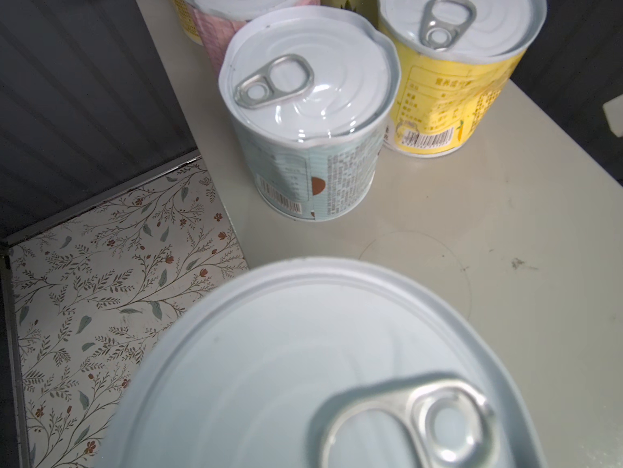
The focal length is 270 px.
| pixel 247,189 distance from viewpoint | 17 centimetres |
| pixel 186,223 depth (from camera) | 55 centimetres |
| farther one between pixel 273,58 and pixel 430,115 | pixel 430,115 |
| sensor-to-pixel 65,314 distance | 50 centimetres |
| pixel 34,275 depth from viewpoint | 53 centimetres |
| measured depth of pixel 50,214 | 60 centimetres |
